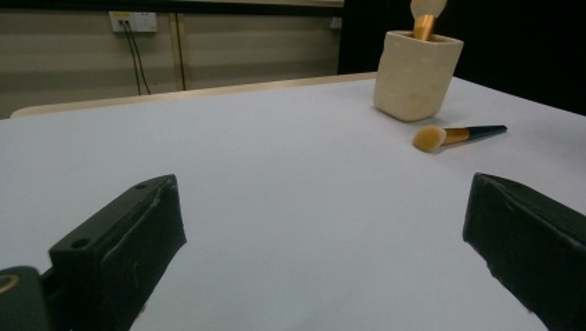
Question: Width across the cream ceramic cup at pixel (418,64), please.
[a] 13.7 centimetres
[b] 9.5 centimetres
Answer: [b] 9.5 centimetres

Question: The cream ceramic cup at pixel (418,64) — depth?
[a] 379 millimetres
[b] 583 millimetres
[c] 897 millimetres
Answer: [a] 379 millimetres

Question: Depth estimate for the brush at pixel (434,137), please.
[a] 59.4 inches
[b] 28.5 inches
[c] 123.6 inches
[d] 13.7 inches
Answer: [d] 13.7 inches

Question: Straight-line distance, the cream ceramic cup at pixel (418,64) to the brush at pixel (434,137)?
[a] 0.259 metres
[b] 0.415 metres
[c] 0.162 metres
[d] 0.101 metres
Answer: [d] 0.101 metres

